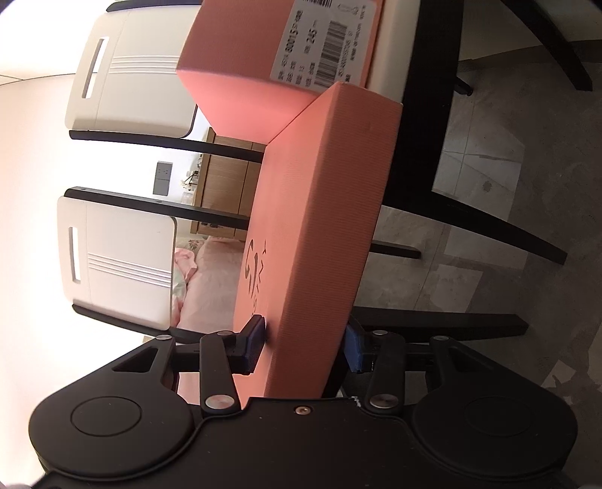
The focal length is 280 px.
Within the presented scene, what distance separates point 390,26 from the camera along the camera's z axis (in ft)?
0.379

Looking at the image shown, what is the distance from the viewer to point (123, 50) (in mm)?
357

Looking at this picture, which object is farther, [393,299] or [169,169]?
[169,169]

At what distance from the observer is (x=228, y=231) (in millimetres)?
986

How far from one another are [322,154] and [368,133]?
1.9 cm

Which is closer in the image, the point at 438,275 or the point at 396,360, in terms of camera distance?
the point at 396,360

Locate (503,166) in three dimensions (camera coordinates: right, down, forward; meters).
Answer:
(0.406, -0.177, 0.448)

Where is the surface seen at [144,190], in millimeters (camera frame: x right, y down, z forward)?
(-823, -320, 1235)

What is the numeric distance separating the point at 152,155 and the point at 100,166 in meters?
0.317

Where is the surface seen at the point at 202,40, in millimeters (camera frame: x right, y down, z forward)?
(-56, -116, 112)

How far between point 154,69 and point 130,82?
5.6 centimetres

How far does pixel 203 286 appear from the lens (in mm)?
863

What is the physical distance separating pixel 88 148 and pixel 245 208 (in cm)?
100.9

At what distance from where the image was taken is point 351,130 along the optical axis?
92 millimetres

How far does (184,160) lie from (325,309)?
53.88 inches

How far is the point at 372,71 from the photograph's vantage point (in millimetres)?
133

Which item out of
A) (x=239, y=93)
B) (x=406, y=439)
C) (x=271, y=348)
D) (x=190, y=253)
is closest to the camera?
(x=406, y=439)

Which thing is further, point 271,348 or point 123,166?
point 123,166

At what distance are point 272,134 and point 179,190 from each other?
1.172 m

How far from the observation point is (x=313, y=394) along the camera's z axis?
0.386ft

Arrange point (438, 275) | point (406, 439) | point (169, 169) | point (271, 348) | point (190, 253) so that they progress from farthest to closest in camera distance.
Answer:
point (169, 169) → point (190, 253) → point (438, 275) → point (271, 348) → point (406, 439)

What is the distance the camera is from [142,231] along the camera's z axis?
1.644ft

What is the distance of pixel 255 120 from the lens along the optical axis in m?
0.237
